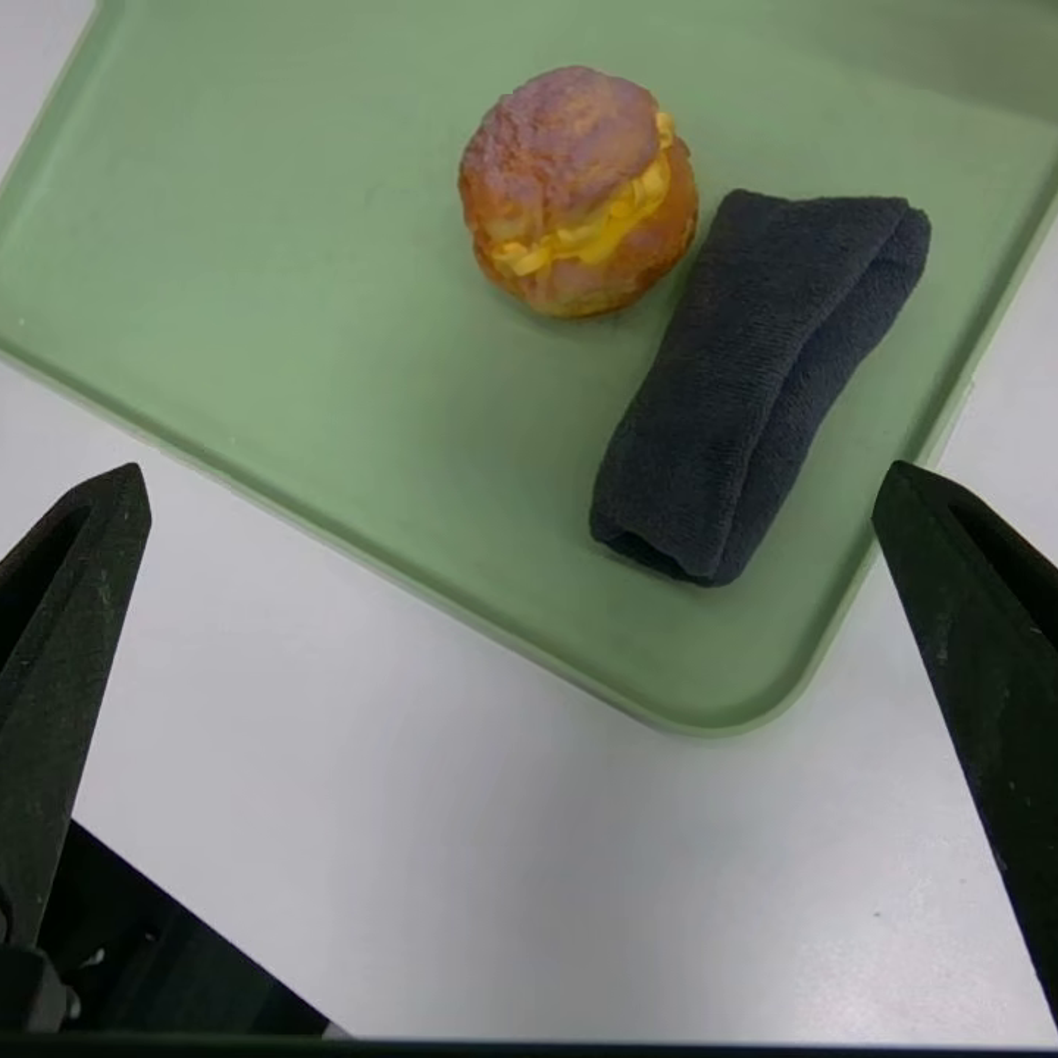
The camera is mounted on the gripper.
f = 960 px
Since the green tray at (219, 274) won't move, the cloth at (807, 269) must go to the left in the image to meet it.
Taking the round pastry at (578, 193) as reference, the green tray at (219, 274) appears on the left side in the photo.
